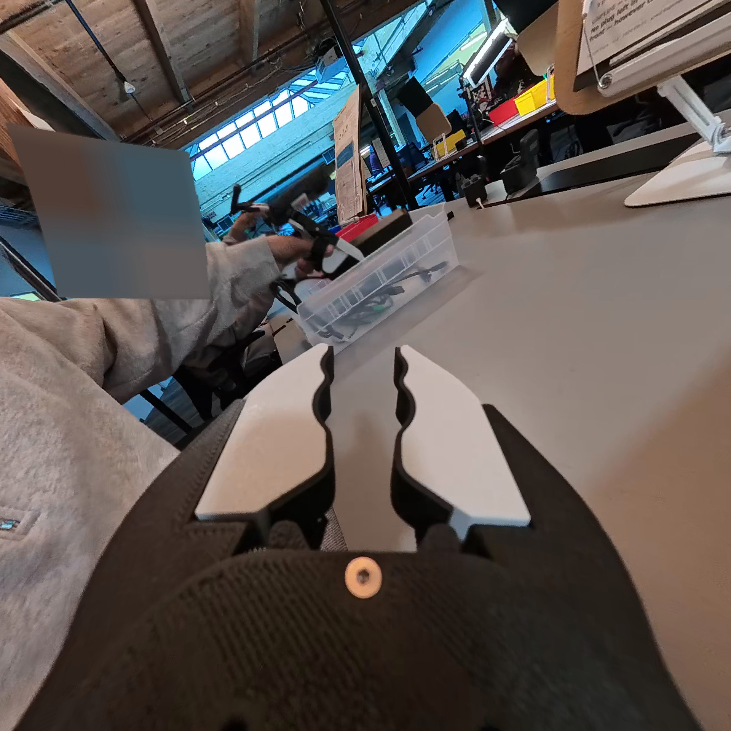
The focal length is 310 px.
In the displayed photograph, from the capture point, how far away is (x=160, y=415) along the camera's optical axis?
3870mm

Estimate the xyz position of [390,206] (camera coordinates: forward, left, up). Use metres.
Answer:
(4.395, -0.363, 2.283)

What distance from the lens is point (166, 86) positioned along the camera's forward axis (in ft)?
14.861

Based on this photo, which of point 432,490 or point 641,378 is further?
point 641,378

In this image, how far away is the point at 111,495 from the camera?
26.2 cm

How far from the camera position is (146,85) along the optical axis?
14.024ft

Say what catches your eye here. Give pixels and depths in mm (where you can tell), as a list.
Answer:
- grey table (554, 316): 296 mm
- monitor stand (680, 174): 369 mm
- clear bin (431, 253)

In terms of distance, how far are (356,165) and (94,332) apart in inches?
46.47

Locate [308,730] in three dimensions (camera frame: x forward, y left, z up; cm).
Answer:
(3.7, 0.7, -4.4)

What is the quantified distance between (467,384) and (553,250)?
25.1 centimetres

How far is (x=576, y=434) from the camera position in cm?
19.6

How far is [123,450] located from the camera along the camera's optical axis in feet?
0.993

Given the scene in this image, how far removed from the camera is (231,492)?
2.66 inches

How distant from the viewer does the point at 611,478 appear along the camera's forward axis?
16.8 cm

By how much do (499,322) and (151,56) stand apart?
5.978 meters

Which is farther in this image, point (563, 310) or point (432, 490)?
point (563, 310)

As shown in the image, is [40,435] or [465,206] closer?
[40,435]

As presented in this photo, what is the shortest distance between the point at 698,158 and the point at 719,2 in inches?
7.64
